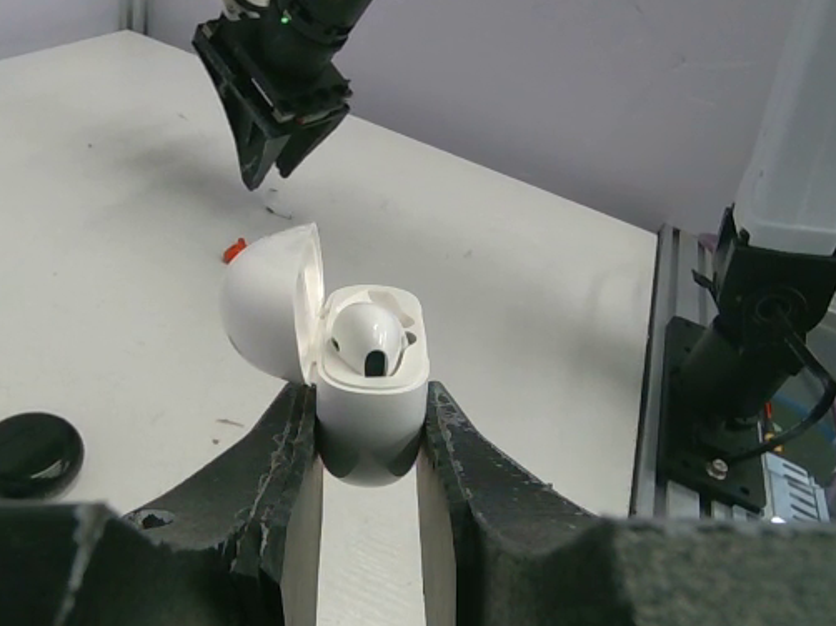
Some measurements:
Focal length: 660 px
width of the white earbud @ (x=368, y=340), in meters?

0.013 m

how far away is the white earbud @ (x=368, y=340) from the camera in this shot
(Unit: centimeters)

11.3 cm

